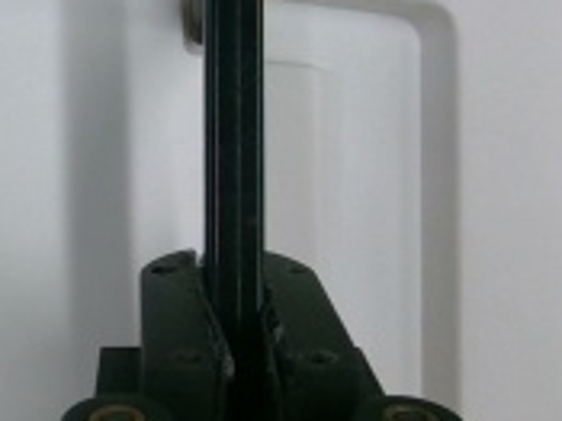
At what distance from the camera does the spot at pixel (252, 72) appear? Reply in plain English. Looking through the camera, the spot at pixel (252, 72) is about 9.2 cm away.
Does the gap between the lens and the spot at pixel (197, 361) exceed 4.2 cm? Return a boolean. True
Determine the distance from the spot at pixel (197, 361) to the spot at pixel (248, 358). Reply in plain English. Measured point to point, the spot at pixel (197, 361) and the spot at pixel (248, 358) are 1.4 cm apart.
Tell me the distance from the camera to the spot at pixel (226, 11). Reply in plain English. From the lens, the spot at pixel (226, 11) is about 9.2 cm away.
